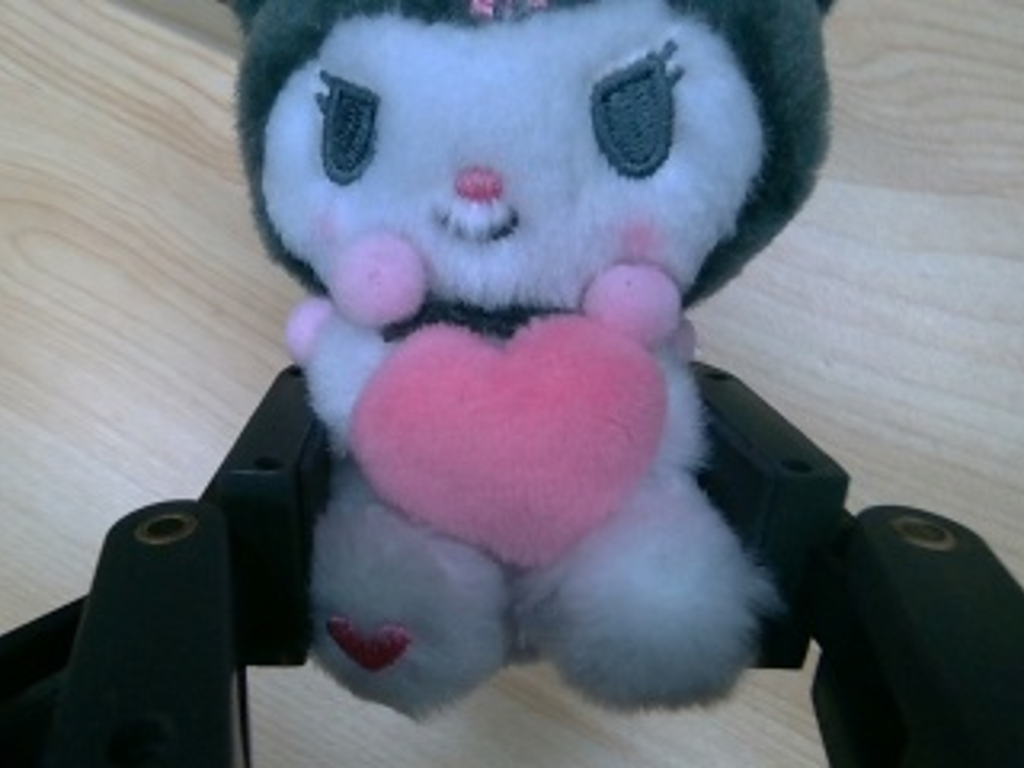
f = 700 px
### gripper aperture needed for the pink heart at <504, 430> in centimeters?
2.9 centimeters

### how far is it the pink heart at <504, 430> to the small plush toy at <532, 161>
Measure in centimeters.
2.8 centimeters

### How far back from the lens is the pink heart at <504, 430> in centimeters?
7.2 centimeters

